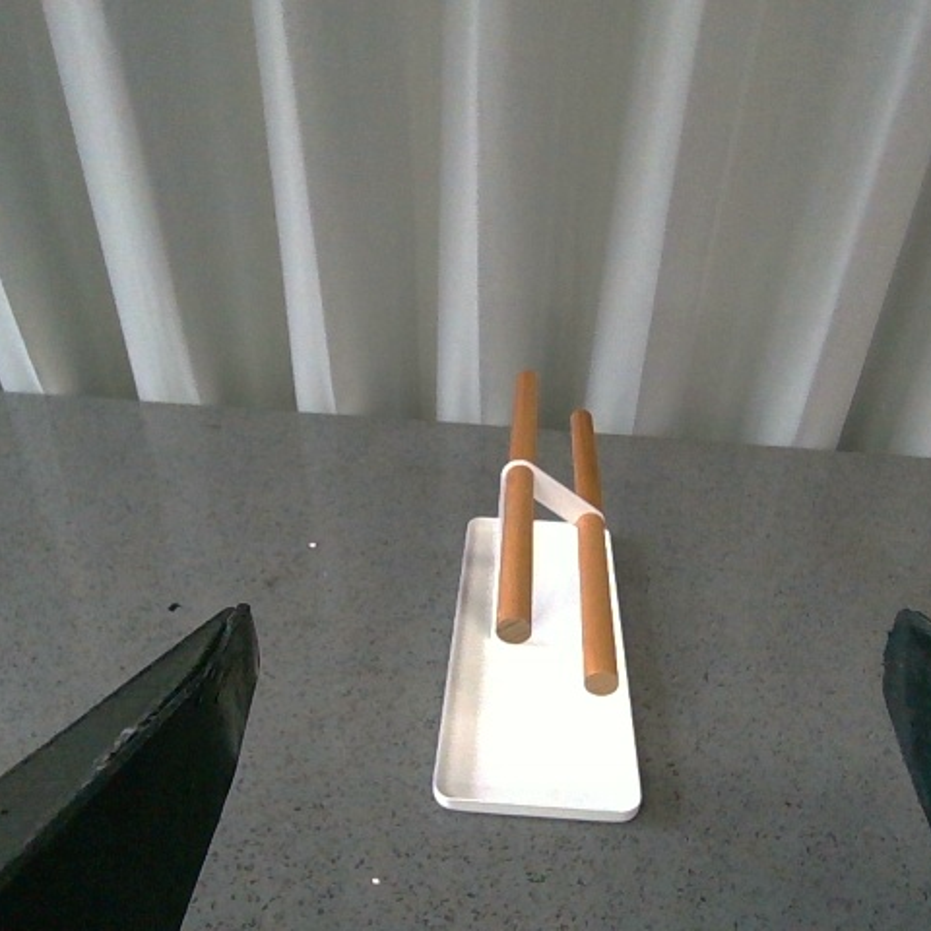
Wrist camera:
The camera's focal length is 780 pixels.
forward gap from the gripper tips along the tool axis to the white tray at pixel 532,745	21.3 cm.
